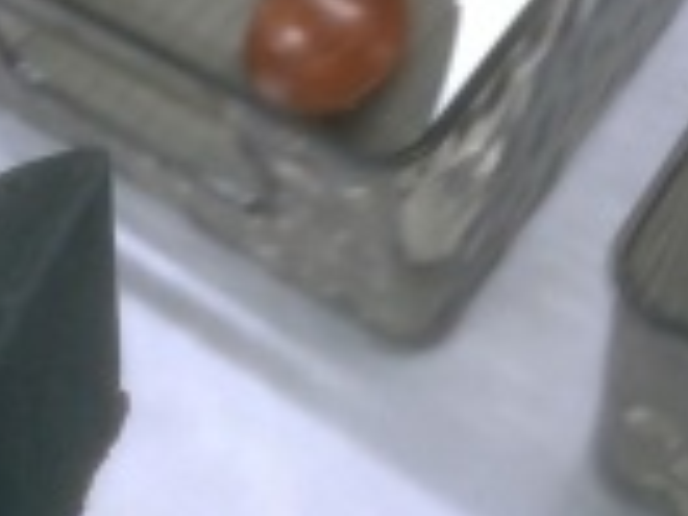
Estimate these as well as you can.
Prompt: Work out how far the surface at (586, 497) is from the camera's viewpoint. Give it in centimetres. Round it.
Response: 24 centimetres.

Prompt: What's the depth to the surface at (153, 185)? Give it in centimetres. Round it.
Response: 27 centimetres.

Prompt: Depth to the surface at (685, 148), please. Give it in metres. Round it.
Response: 0.18 metres.

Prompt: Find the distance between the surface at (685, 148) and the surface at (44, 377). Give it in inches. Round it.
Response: 5 inches.

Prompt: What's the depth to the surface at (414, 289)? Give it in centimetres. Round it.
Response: 23 centimetres.

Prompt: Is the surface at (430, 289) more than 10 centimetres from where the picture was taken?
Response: Yep.

